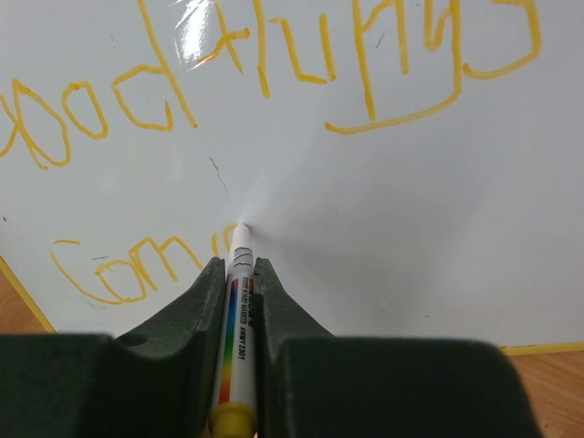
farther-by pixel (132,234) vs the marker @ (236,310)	10 centimetres
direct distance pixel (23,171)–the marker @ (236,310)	16 centimetres
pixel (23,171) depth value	19 centimetres
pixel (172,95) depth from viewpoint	17 centimetres
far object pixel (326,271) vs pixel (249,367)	Pixel (326,271)
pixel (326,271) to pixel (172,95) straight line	12 centimetres
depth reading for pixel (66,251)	22 centimetres
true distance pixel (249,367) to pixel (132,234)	14 centimetres
